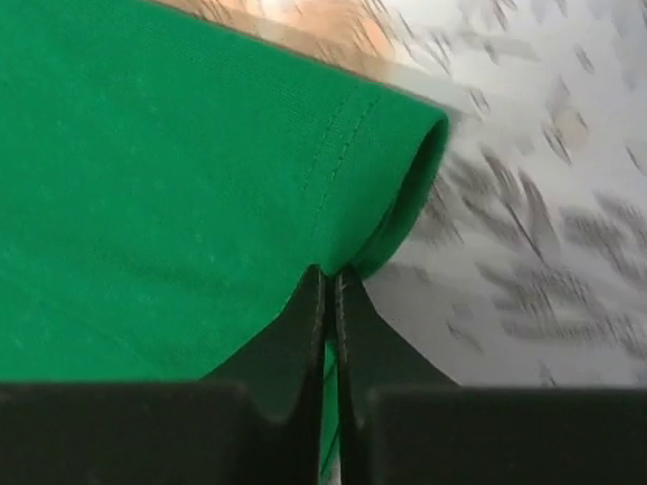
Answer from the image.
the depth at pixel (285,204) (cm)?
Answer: Pixel (285,204) has a depth from the camera of 15 cm.
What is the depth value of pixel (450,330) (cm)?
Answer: From the viewpoint of this photo, pixel (450,330) is 15 cm away.
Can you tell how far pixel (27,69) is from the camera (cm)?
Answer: Along the camera's viewing axis, pixel (27,69) is 17 cm out.
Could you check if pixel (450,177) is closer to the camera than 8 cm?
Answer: Nope
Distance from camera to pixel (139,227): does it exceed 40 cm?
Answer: Nope
